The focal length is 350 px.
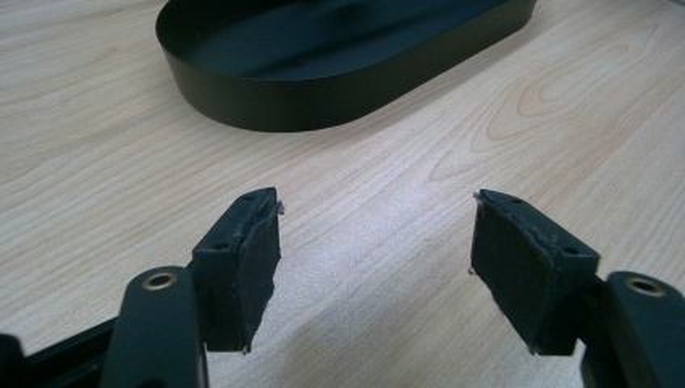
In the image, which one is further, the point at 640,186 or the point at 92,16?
the point at 92,16

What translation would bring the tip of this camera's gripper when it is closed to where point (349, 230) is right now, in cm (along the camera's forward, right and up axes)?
(3.2, -0.7, -0.7)

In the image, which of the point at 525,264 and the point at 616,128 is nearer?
the point at 525,264

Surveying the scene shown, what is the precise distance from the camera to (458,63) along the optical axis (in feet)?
0.744

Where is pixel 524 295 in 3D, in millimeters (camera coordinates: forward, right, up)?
(76, 40, -22)

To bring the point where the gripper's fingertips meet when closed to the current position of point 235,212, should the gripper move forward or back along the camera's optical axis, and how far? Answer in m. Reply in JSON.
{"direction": "back", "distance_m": 0.027}

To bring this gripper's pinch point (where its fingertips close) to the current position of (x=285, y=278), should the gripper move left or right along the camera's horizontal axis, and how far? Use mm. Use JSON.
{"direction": "left", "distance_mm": 31}

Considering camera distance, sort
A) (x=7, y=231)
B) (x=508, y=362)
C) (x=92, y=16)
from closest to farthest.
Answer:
(x=508, y=362) < (x=7, y=231) < (x=92, y=16)

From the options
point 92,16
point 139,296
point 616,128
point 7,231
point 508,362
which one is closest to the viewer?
point 139,296

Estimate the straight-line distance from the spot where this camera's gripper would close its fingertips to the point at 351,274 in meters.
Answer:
0.030

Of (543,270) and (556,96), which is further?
(556,96)

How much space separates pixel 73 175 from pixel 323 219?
12.2 centimetres

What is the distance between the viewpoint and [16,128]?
0.186 metres

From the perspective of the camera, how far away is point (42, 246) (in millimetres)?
140

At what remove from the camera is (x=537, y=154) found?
0.174 meters

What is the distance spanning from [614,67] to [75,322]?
1.036ft

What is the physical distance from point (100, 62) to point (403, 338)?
251 millimetres

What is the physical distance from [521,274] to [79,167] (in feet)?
0.631

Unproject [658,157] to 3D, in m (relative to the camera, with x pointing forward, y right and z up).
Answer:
(0.172, 0.156, 0.018)

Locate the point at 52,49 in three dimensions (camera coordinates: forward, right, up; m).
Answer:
(0.239, -0.199, 0.099)

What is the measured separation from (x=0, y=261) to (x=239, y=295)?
12.9 cm

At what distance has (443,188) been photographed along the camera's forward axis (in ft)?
0.524

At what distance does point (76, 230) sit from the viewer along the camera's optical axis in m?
0.145

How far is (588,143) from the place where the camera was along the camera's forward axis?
179 mm

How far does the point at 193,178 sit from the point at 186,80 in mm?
56

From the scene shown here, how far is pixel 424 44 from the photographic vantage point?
0.190m

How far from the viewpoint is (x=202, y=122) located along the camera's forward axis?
0.190m
